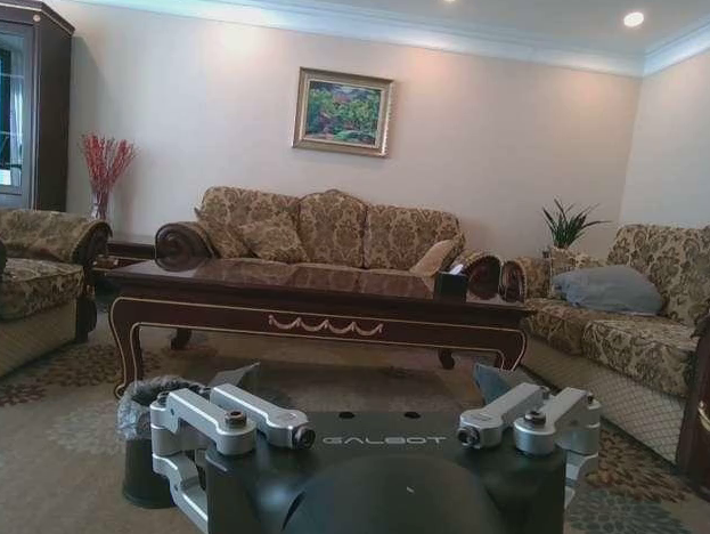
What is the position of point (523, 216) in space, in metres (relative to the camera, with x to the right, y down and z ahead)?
(1.467, -0.442, 3.904)

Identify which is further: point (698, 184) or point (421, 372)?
point (698, 184)

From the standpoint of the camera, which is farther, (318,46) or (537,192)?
(537,192)

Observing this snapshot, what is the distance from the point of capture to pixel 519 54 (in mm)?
3769

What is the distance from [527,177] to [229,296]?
3061mm

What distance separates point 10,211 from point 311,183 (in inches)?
82.30

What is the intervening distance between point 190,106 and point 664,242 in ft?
11.187

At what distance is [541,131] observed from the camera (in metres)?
3.855

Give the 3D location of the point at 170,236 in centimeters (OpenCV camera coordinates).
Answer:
(-115.7, -19.0, 277.4)

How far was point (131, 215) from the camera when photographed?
358.6 cm

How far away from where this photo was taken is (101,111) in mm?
3479

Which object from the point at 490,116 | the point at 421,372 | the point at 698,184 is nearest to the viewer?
the point at 421,372

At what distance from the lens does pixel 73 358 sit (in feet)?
6.781

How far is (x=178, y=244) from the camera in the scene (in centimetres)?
278.0

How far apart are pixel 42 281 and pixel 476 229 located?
124.21 inches

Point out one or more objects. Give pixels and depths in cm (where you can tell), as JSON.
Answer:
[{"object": "bin", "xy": [144, 431]}, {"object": "table", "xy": [317, 292], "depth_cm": 171.6}]

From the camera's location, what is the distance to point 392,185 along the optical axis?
3.782m

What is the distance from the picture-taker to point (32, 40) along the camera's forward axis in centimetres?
300.4
